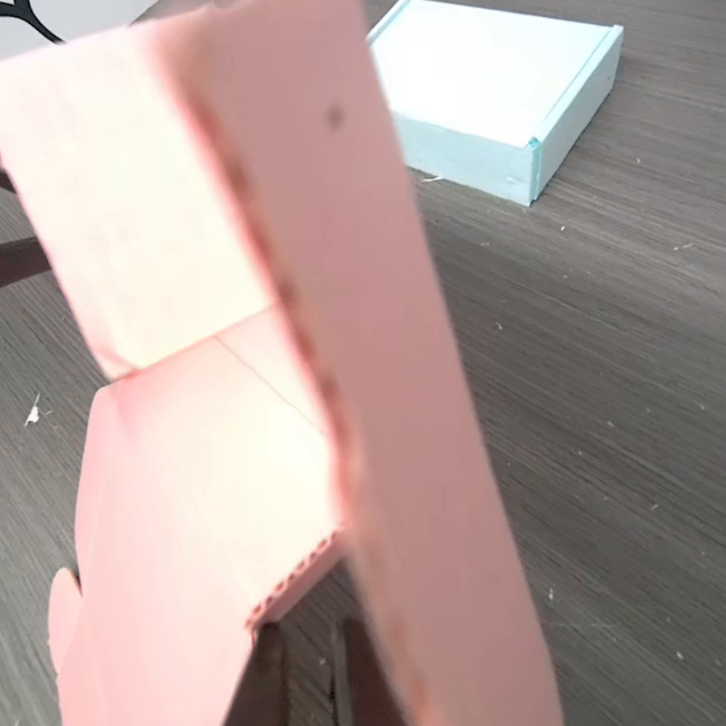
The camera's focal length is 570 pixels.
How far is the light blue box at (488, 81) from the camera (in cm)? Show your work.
Physical size ≈ 11.6 cm
Endpoints: (474, 186), (499, 11)
Apparent size = √((499 − 474)² + (186 − 11)²) = 177 px
Distance = focal length × physical size ÷ apparent size = 570 × 11.6 ÷ 177 = 37.4 cm
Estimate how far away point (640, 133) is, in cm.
34.4
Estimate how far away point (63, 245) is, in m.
0.159
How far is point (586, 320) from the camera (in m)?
0.289
